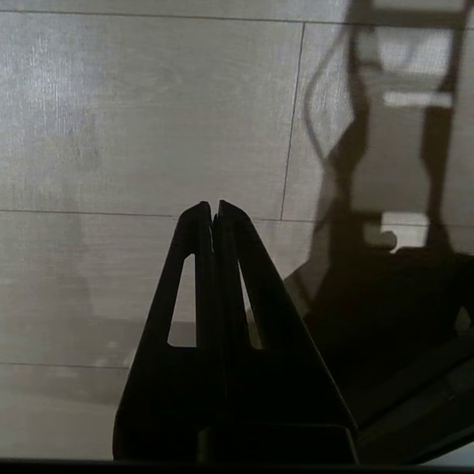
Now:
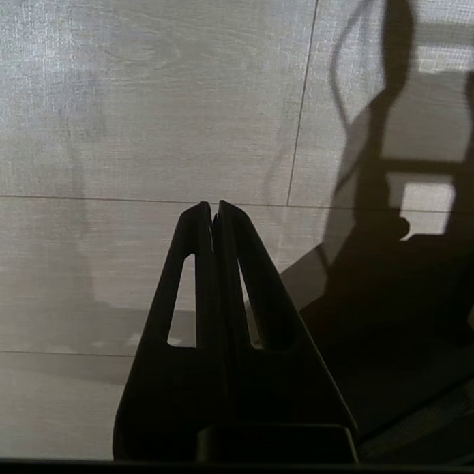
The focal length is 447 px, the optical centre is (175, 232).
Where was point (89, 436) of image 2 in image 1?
[91, 452]
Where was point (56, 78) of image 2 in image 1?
[68, 102]
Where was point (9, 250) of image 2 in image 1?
[19, 262]
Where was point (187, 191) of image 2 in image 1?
[187, 206]
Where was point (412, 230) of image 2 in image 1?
[400, 243]
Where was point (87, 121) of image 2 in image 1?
[95, 141]
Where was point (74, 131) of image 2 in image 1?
[83, 150]
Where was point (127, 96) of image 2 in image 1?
[133, 118]
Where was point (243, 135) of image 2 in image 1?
[239, 153]
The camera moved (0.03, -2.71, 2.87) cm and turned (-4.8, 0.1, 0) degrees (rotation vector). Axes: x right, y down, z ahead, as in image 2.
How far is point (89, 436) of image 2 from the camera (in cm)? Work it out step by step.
Match in image 1: (91, 452)
Lens distortion: small
Corrected for the turn = (91, 452) rotated by (4.8, -0.1, 0) degrees = (93, 407)
Disparity in y = 407 - 436 = -29 px
Pixels from centre = 407 - 232 = 175 px
Depth = (focal length * move down - pixels from centre * move ahead) / disparity = (447 * (-2.71) - 175 * 2.87) / (-29) = (-1211.37 - 502.25) / (-29) = -1713.62 / (-29) = 59.1 cm
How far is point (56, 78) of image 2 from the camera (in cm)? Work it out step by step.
Match in image 1: (68, 102)
Lens distortion: small
Corrected for the turn = (68, 102) rotated by (4.8, -0.1, 0) degrees = (64, 60)
Disparity in y = 60 - 78 = -18 px
Pixels from centre = 60 - 232 = -172 px
Depth = (focal length * move down - pixels from centre * move ahead) / disparity = (447 * (-2.71) - (-172) * 2.87) / (-18) = (-1211.37 - (-493.64)) / (-18) = -717.73 / (-18) = 39.9 cm
